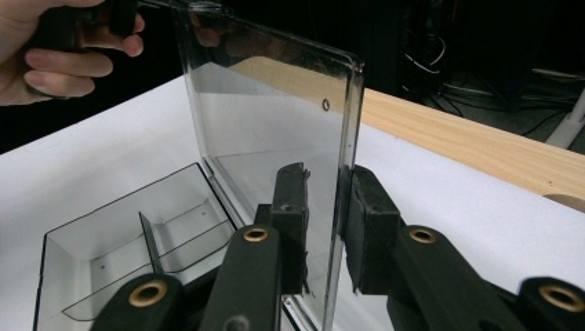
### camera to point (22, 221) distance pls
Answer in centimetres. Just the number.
31.3

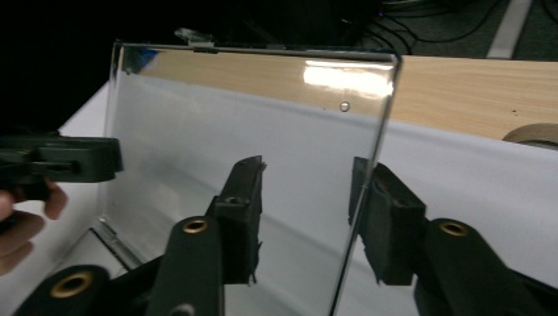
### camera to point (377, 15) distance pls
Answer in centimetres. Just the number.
136.1

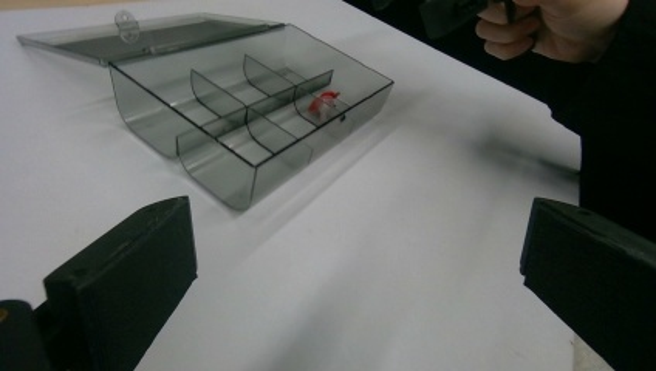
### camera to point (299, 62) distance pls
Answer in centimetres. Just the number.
34.3

